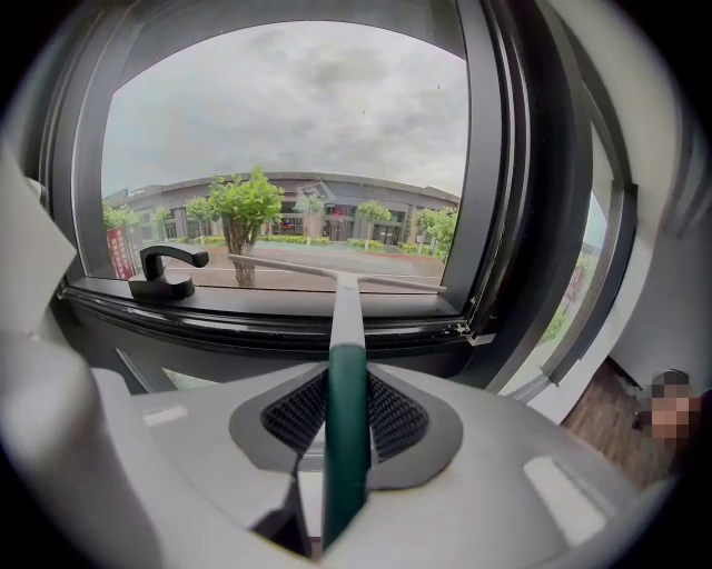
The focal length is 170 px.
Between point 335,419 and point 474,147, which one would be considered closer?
point 335,419

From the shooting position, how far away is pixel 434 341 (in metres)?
0.16

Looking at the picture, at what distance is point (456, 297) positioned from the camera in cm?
19.1

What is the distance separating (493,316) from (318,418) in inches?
7.48

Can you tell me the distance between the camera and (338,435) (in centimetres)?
7.2

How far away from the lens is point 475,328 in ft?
0.52

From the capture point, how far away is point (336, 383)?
0.291 feet

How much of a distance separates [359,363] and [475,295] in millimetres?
156

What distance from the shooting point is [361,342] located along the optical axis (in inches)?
3.83

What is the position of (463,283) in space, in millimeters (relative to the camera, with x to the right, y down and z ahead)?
(133, 4, 180)

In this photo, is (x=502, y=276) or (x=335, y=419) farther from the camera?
(x=502, y=276)

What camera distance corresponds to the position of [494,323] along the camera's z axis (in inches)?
5.96

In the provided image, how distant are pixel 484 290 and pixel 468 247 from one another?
0.05 meters

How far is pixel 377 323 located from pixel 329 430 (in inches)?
4.13

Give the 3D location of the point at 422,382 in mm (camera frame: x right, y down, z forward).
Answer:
(34, 50, 72)

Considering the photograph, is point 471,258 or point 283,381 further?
point 471,258

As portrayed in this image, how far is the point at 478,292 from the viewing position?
15.9 centimetres
